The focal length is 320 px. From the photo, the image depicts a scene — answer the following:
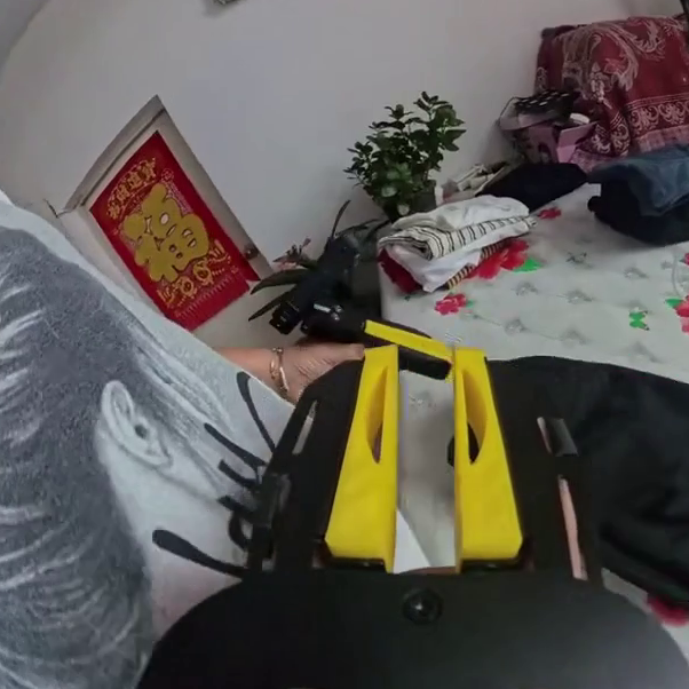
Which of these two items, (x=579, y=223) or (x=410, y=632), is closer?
(x=410, y=632)

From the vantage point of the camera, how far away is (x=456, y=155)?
1.399 meters

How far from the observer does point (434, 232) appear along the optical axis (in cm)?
76.4

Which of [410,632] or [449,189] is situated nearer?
[410,632]

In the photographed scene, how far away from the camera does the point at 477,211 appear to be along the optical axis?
2.459ft

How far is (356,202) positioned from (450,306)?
976 mm

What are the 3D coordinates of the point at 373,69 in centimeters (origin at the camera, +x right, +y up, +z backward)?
(7.3, 128.7, -119.7)

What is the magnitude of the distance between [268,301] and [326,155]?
0.864 meters

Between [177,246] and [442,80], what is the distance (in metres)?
1.697

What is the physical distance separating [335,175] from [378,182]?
1.755 feet

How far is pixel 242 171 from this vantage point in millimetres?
1465

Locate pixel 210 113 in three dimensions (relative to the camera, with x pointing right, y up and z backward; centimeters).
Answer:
(-69.9, 110.1, -129.3)

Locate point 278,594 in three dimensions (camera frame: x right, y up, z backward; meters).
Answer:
(-0.014, -0.044, -0.047)

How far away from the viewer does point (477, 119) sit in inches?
50.90

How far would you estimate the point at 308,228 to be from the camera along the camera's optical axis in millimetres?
1630

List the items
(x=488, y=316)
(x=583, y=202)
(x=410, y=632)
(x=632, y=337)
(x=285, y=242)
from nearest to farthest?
(x=410, y=632) → (x=632, y=337) → (x=488, y=316) → (x=583, y=202) → (x=285, y=242)

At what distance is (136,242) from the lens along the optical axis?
5.763 feet

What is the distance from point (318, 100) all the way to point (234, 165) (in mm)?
512

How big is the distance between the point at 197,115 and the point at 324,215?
33.26 inches

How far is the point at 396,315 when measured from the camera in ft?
2.899

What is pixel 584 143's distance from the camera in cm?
90.9

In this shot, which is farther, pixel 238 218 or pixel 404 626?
pixel 238 218

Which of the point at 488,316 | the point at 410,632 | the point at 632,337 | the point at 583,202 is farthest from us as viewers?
the point at 583,202
